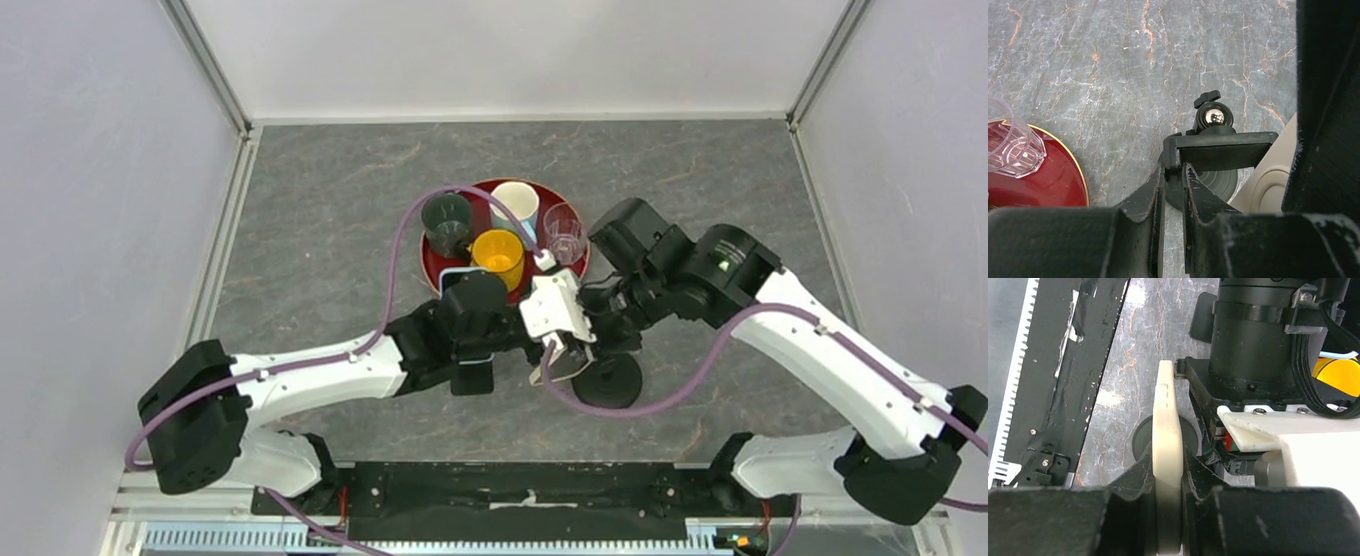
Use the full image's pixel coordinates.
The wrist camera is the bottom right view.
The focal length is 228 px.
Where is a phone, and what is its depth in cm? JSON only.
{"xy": [1167, 428], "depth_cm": 10.1}
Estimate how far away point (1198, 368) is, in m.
0.139
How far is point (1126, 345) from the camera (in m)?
0.353
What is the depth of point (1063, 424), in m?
0.364
